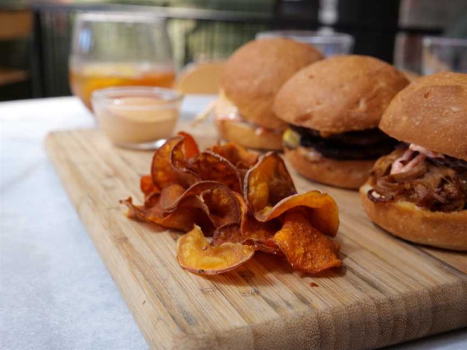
dist the clear drinking glass @ (119,53) to the slider burger @ (338,118) = 270 mm.
the clear drinking glass @ (119,53) vs the bottom bun @ (328,168) closest = The bottom bun.
true distance the pile of sweet potato chips @ (235,208) to the glass bowl of dipping sauce @ (137,114) = 202 mm.
the glass bowl of dipping sauce distance to camera = 678 mm.
range to the slider burger @ (338,118) = 590 mm.
point (104,27) depth = 771 mm.
more remote of point (0,291) and point (361,120) = Point (361,120).
the pile of sweet potato chips depth (from camera) = 503 mm.
